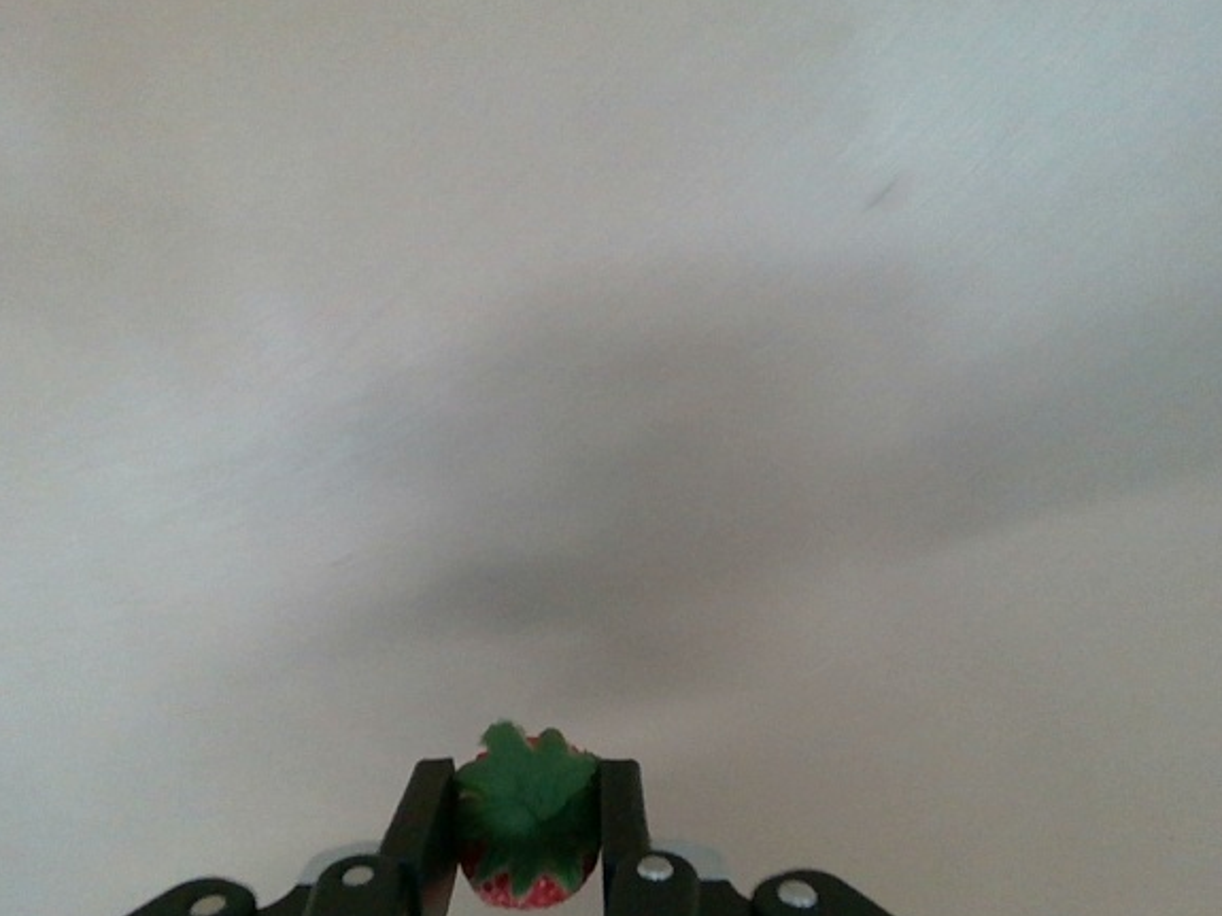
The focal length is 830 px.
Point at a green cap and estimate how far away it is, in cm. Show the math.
Location: (528, 825)
Endpoints: (527, 736), (527, 889)
Size in the image = 889 − 736 = 153 px
Actual size ≈ 2.7 cm
Distance = focal length × actual size ÷ size in the image = 830 × 2.7 ÷ 153 = 14.6 cm
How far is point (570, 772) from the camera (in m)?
0.149
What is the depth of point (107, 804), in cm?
38.9
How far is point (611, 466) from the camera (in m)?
0.282
